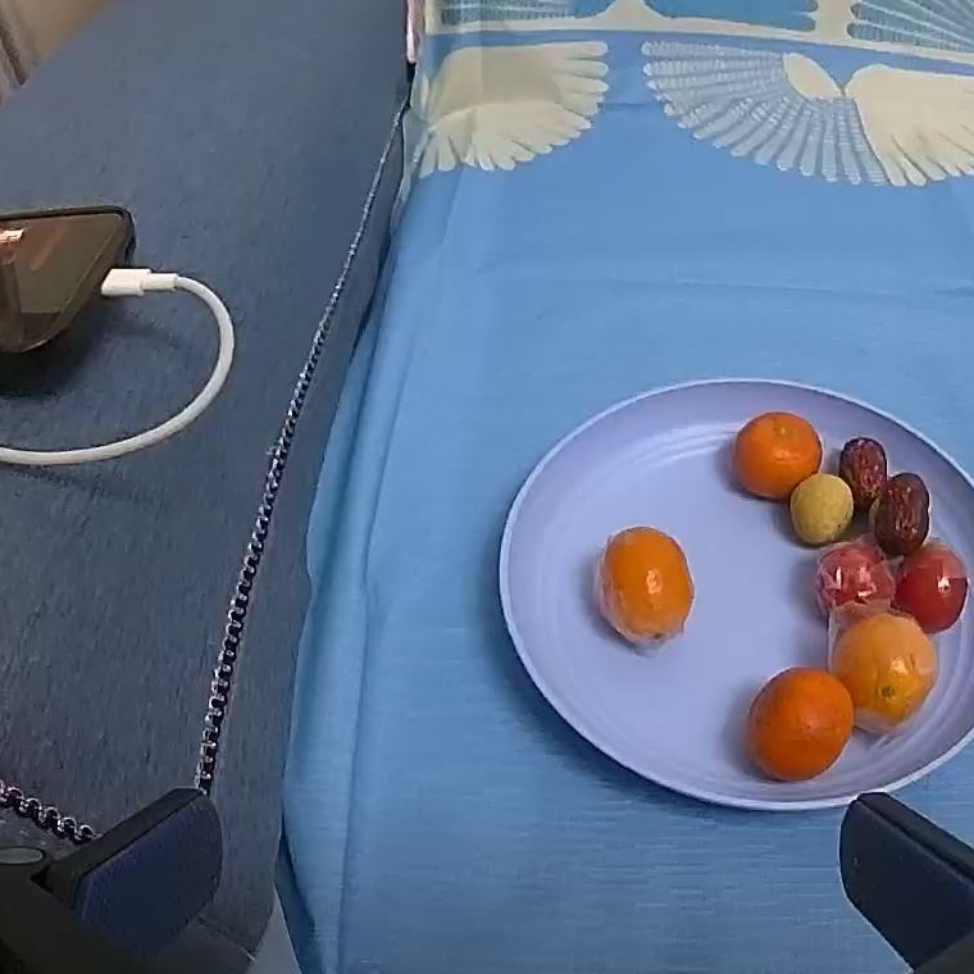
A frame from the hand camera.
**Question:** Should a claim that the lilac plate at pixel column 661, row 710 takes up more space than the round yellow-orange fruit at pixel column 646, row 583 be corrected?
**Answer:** No.

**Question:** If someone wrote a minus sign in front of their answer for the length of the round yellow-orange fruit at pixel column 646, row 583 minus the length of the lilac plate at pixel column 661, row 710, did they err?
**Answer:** No.

